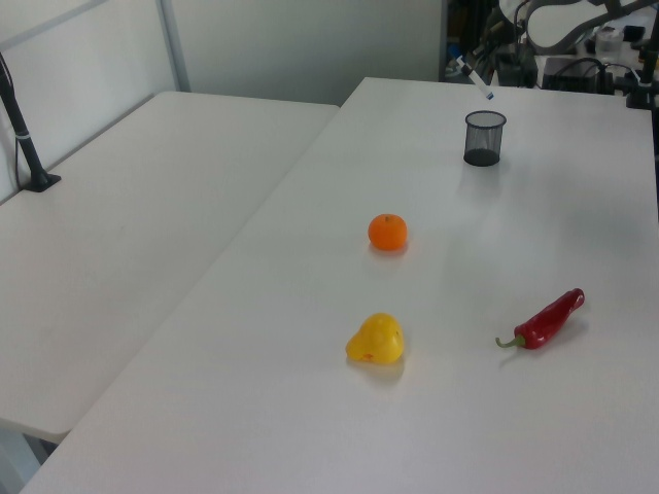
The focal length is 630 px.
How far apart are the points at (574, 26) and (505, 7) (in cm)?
19.6
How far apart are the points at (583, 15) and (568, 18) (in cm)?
2.2
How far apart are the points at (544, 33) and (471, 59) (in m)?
0.244
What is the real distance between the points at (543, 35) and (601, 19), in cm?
9.4
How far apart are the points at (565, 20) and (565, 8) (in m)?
0.017
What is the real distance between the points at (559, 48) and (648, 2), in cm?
15.0
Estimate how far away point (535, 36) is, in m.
1.054
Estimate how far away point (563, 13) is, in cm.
101.1
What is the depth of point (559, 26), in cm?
102.1
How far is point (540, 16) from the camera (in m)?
1.036
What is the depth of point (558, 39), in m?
1.035
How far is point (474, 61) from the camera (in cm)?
126.6
